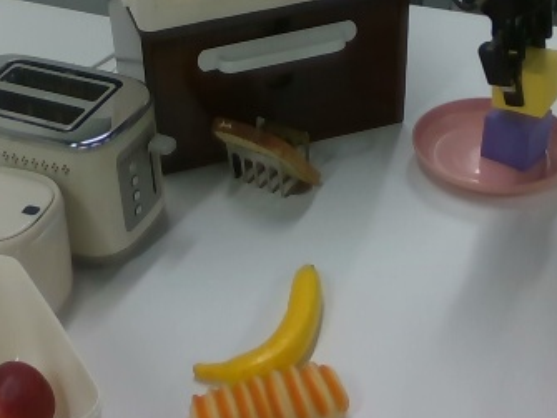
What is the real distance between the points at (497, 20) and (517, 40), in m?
0.039
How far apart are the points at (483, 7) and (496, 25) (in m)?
0.026
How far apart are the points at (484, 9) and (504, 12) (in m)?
0.027
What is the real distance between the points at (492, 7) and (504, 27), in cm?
2.7
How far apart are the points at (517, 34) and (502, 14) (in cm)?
3.8
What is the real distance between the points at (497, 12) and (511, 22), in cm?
2.1
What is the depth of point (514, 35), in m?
1.172
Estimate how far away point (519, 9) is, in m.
1.147
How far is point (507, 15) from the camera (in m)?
1.154
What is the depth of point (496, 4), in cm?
115.3
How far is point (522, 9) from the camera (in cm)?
114.7
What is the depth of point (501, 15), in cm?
115.9
